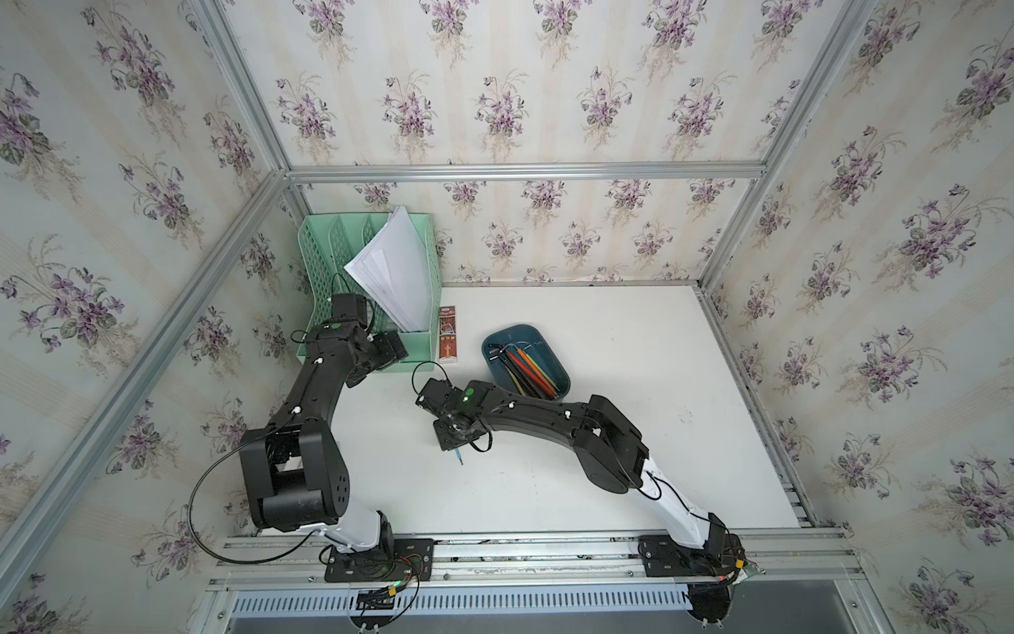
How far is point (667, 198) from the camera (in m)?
1.074
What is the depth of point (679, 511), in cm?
61.4
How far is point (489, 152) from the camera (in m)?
0.962
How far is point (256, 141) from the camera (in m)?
0.873
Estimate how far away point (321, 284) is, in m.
1.091
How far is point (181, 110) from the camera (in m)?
0.680
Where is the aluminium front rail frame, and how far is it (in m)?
(475, 563), 0.755 m
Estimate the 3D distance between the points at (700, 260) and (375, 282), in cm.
97.8
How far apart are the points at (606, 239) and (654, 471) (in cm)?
74.4
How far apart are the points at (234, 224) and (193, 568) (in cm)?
65.1
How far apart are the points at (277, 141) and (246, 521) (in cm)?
85.0
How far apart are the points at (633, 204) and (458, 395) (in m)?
0.733
